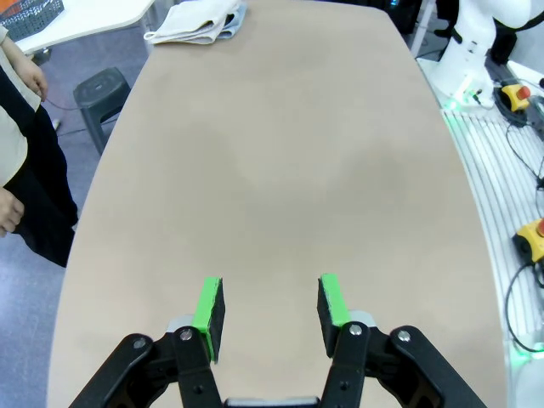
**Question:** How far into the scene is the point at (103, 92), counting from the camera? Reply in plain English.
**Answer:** Measured from the camera, the point at (103, 92) is 1.247 m away.

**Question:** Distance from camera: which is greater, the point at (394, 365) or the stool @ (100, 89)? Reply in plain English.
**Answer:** In terms of distance to the camera, between the point at (394, 365) and the stool @ (100, 89) the larger belongs to the stool @ (100, 89).

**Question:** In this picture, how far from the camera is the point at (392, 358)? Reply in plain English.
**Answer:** The point at (392, 358) is at a depth of 0.091 m.

